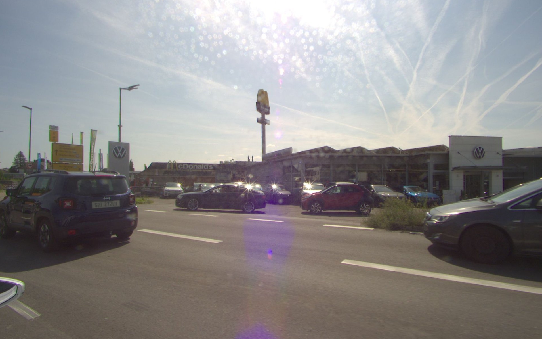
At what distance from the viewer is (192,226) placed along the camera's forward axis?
8.52 m

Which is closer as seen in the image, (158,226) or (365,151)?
(158,226)

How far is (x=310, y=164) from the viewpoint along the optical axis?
83.4 feet

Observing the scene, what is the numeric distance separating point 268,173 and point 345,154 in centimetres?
925

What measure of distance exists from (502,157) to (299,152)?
15.9 metres

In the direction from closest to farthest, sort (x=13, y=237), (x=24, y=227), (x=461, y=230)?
1. (x=461, y=230)
2. (x=24, y=227)
3. (x=13, y=237)

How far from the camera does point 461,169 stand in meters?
19.2

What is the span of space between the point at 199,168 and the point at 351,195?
29110mm

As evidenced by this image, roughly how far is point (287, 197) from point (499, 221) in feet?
53.6

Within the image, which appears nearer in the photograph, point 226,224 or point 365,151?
point 226,224

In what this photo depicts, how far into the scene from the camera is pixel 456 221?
5130 millimetres

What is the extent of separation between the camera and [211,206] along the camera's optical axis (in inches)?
542

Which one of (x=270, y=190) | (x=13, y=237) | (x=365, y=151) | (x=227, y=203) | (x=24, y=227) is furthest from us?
(x=365, y=151)

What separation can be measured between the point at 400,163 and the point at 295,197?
9959 mm

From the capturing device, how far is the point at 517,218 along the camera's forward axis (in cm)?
445

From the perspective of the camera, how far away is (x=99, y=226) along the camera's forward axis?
5.59 m

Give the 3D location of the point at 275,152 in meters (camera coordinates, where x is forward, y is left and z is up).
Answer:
(28.10, -0.46, 1.61)

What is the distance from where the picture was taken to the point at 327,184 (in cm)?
2146

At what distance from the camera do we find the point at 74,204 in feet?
17.9

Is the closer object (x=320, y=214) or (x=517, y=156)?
(x=320, y=214)

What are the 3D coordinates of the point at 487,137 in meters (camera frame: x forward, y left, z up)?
(21.05, -16.37, 2.30)

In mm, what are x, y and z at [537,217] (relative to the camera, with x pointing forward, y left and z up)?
(4342, -4164, -730)

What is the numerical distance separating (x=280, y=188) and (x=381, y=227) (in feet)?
49.9
